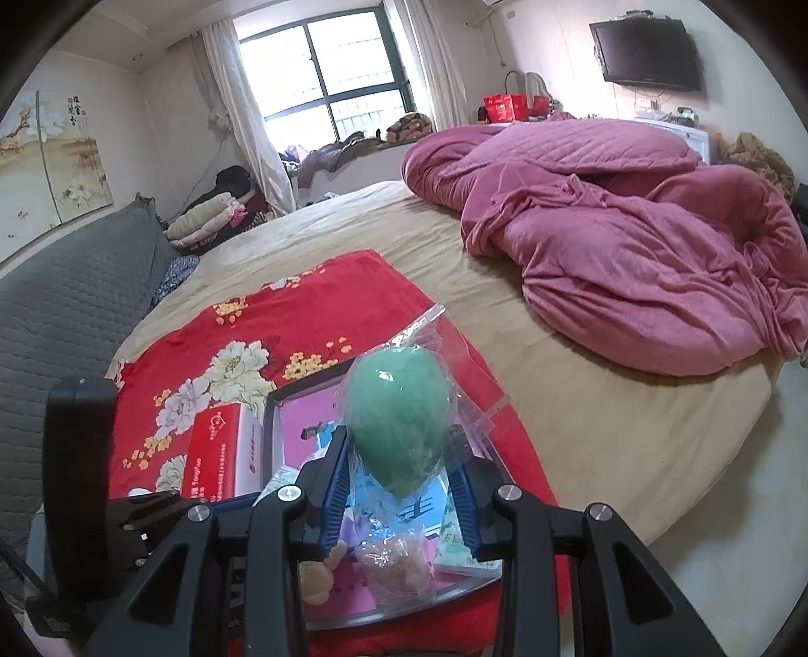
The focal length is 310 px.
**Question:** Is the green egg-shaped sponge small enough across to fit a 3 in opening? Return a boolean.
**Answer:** True

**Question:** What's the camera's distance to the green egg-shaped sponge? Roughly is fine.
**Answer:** 4 in.

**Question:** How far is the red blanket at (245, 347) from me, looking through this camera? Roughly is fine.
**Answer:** 22 in.

